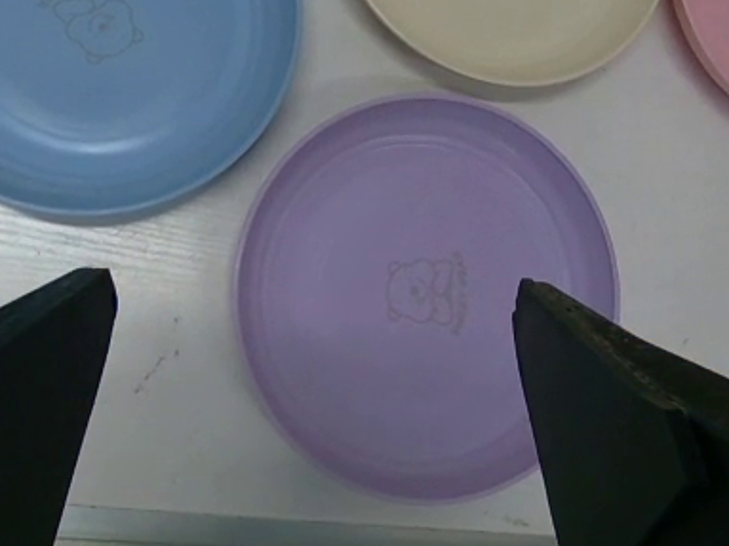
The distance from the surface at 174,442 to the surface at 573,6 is 12.5 inches.
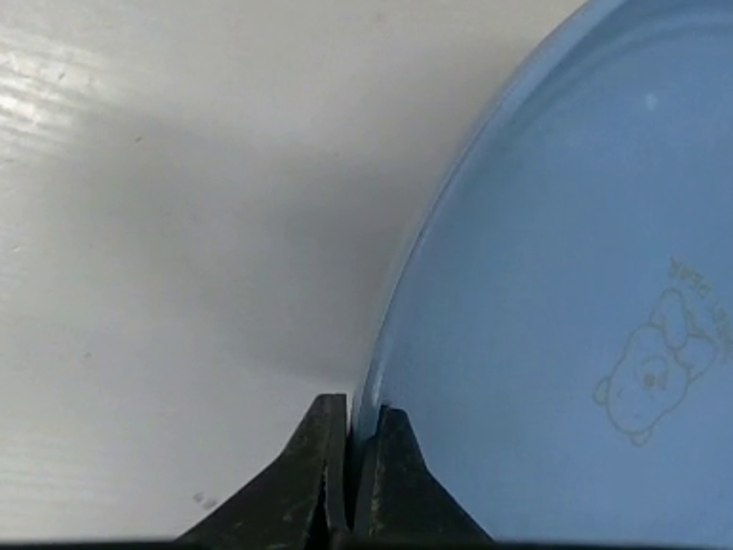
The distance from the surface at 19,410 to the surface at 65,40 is 4.5 inches.
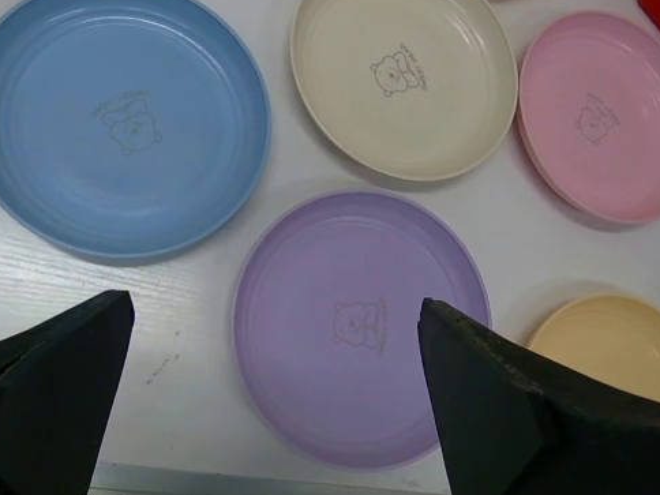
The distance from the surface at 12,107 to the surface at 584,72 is 19.1 inches.
